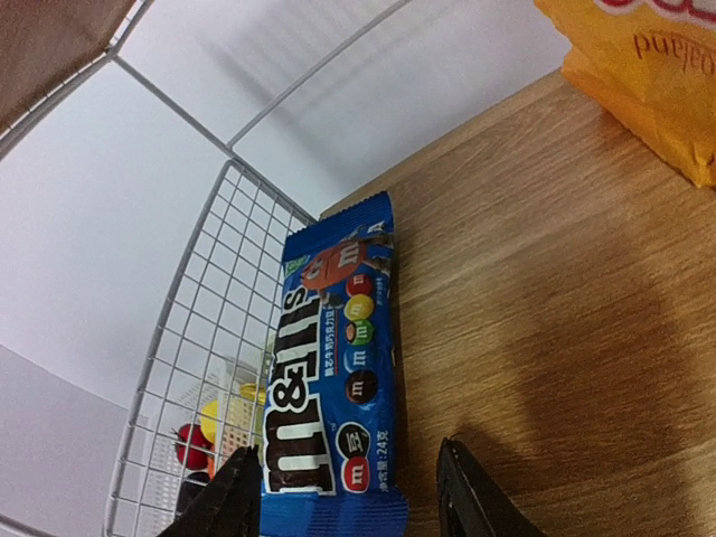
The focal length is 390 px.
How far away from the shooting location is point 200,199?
13.66 inches

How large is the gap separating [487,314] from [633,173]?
0.229ft

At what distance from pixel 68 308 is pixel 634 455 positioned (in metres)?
0.621

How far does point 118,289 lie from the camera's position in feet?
1.420

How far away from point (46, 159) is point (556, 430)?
44.1cm

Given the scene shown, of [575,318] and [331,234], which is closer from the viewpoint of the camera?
[575,318]

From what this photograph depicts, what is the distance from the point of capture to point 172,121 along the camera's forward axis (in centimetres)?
28.7

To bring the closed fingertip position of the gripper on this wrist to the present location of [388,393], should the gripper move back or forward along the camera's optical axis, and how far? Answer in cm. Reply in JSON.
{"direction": "forward", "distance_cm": 2.3}

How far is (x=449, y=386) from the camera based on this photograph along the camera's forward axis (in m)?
0.114

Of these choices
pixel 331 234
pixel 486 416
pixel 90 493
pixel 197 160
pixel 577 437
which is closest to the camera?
pixel 577 437

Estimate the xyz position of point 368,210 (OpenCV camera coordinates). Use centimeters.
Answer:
(0.8, -2.6, 17.1)

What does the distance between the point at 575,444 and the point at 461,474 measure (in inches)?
1.26

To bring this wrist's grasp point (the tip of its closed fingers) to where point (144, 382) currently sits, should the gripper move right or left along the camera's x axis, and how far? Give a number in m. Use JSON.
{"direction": "left", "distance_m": 0.070}

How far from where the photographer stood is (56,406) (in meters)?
0.581

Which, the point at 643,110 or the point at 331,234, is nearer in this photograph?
the point at 643,110

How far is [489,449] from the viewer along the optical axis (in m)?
0.093

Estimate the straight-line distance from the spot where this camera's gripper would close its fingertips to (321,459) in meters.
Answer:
0.028

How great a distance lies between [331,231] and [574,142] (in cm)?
11.2

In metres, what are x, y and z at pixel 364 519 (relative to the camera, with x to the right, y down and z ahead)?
(0.004, 0.076, 0.100)

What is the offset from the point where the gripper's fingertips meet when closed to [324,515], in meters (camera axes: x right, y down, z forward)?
(-0.007, 0.027, 0.013)

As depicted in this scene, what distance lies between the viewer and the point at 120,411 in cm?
69.4

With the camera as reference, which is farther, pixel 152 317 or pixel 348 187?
pixel 152 317

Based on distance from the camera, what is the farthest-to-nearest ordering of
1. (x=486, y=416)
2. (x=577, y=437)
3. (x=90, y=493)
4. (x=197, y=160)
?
(x=90, y=493) → (x=197, y=160) → (x=486, y=416) → (x=577, y=437)

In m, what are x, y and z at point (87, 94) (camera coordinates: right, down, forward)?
(-0.227, -0.151, 0.255)

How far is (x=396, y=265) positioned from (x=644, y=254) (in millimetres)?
99

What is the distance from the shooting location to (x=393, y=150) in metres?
0.320

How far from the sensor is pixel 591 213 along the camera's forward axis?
0.351 ft
